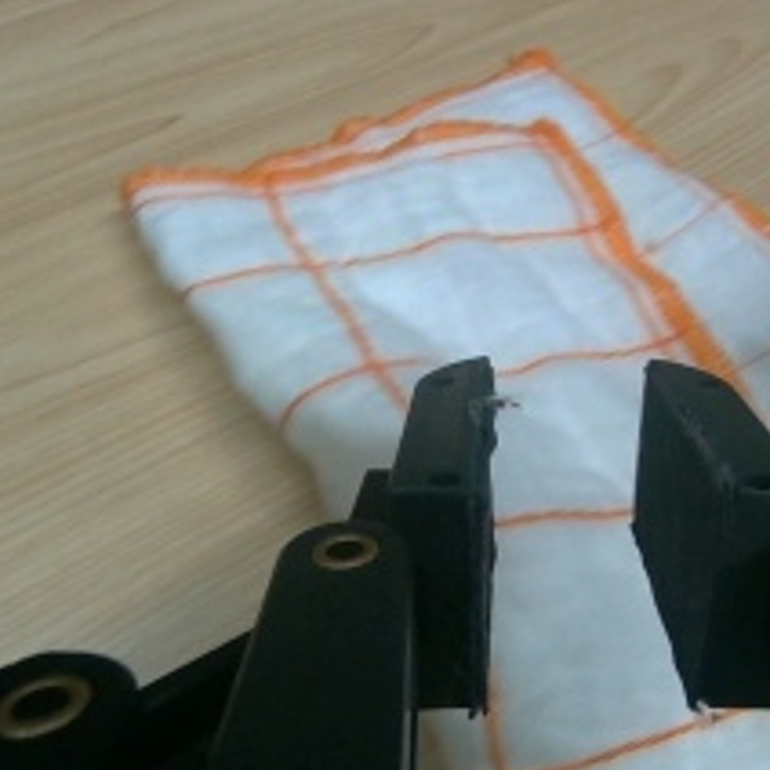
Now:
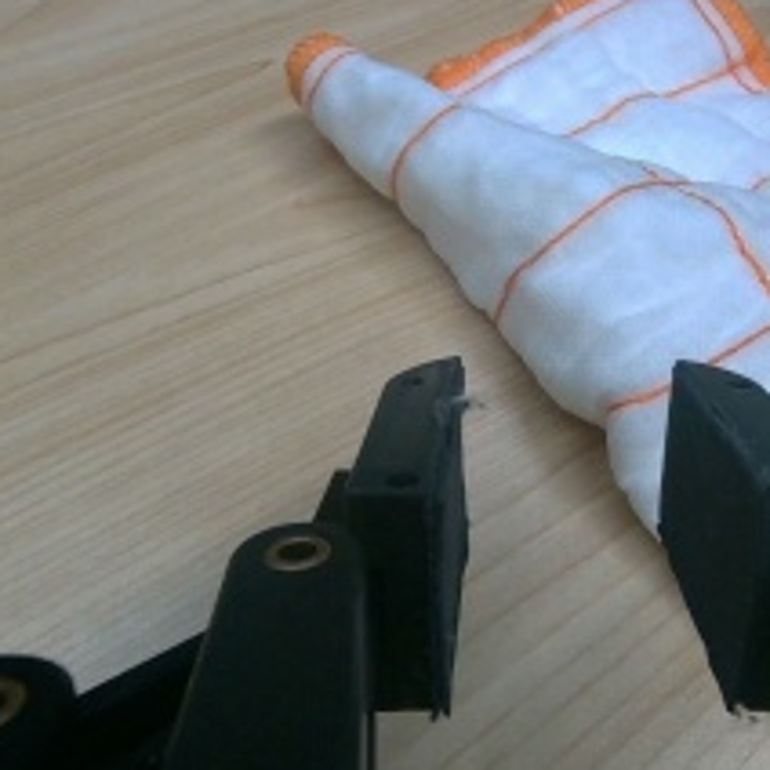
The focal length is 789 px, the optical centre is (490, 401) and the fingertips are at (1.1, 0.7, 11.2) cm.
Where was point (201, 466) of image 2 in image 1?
[93, 541]
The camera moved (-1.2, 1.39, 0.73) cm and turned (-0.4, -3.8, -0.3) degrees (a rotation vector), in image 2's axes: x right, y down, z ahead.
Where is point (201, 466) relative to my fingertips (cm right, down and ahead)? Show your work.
In image 1: (93, 541)
Lens distortion: small
Corrected for the turn = (93, 541) rotated by (0.4, 3.8, 0.3) degrees = (156, 529)
Parallax in y = 529 − 466 = 63 px
Pixels from centre = 529 − 401 = 128 px
Depth = (focal length × move down − pixels from centre × move ahead) ÷ parallax = (789 × 1.39 − 128 × 0.73) ÷ 63 = (1096.71 − 93.44) ÷ 63 = 1003.27 ÷ 63 = 15.9 cm
Right of the camera = (x − centre x) × depth ÷ focal length = (201 − 490) × 15.9 ÷ 789 = -5.8 cm
Down from the camera = (y − centre y) × depth ÷ focal length = (466 − 401) × 15.9 ÷ 789 = 1.3 cm
From the fingertips = (right, down, depth) − fingertips = (-5.8, 1.3, 15.9) − (1.1, 0.7, 11.2) = (-6.9, 0.6, 4.7) cm
Would the fingertips close on that exact spot? no
